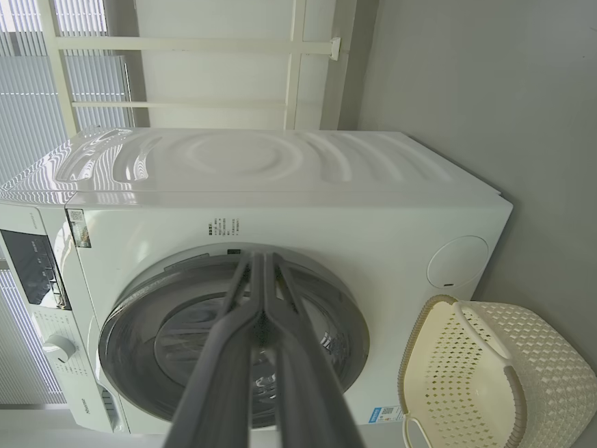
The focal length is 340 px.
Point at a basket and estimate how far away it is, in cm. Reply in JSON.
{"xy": [479, 384], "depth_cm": 59.9}
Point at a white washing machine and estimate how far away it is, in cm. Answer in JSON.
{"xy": [130, 219], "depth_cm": 47.9}
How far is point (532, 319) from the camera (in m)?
0.450
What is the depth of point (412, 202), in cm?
49.9
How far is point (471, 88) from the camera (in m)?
0.644
